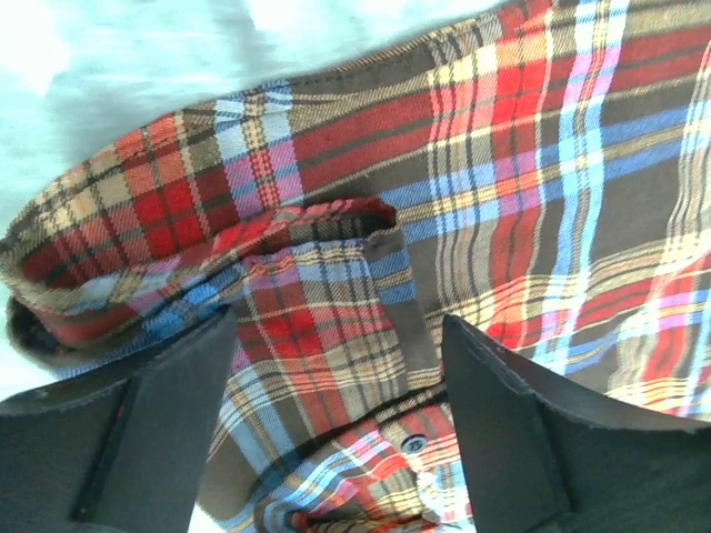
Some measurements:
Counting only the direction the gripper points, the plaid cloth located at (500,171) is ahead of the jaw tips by 4.1 cm.
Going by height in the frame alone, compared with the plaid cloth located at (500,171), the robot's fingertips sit lower.
